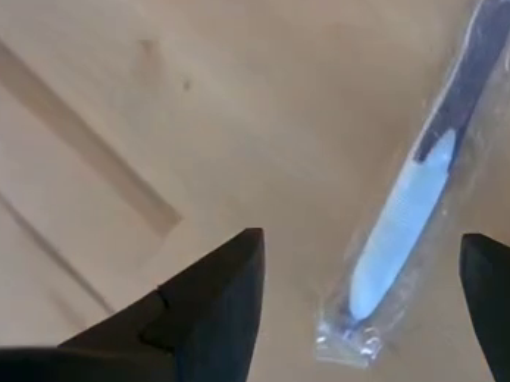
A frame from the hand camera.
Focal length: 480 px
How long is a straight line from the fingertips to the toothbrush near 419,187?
34 mm, roughly.

